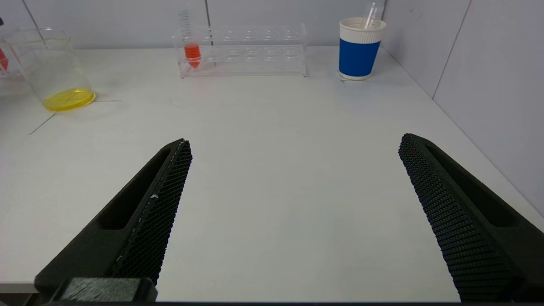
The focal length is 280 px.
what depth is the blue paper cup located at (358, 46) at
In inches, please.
18.0in from the camera.
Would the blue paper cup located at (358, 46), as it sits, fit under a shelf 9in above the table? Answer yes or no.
Yes.
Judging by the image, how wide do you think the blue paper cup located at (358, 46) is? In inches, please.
2.5in or so.
